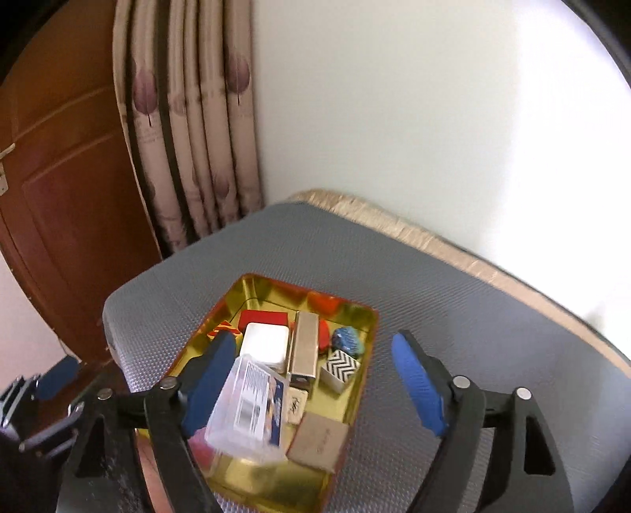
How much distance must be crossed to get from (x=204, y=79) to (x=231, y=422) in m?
0.819

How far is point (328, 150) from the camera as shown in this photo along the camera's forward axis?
1.811 ft

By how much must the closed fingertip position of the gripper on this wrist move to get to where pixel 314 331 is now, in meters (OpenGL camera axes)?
(0.000, -0.027, -0.107)

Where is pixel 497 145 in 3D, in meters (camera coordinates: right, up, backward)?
(0.358, 0.238, -0.324)

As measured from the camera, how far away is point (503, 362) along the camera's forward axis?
0.245 metres

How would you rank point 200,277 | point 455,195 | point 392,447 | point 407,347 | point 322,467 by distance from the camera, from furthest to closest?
point 455,195, point 200,277, point 392,447, point 322,467, point 407,347

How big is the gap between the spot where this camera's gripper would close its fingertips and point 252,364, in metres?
0.089

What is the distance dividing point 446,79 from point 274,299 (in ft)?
1.651

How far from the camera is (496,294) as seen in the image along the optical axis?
0.338 metres

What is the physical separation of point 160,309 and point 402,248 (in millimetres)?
394

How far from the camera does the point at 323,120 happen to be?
50.6 cm

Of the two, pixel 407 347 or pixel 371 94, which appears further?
pixel 371 94

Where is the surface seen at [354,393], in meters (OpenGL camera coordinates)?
(0.041, -0.124, -0.215)

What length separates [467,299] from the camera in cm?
32.8

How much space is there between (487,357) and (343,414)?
21.4 cm

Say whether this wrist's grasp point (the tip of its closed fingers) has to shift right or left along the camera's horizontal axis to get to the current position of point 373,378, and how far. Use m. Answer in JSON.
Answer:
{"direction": "right", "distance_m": 0.063}

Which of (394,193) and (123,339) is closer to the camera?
(123,339)

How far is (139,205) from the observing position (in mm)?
597

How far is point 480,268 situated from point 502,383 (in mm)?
239

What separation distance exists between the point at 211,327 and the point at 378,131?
0.489m

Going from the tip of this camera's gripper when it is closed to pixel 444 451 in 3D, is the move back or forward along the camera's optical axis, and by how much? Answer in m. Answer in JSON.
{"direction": "back", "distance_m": 0.088}

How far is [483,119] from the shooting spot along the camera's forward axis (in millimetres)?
313

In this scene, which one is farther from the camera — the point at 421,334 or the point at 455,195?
the point at 455,195

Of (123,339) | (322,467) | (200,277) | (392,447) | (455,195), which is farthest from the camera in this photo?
(455,195)

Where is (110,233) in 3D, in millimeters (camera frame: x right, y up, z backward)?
(-640, 109, -561)

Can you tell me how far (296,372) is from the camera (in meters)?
0.200

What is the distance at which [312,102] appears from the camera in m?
0.488
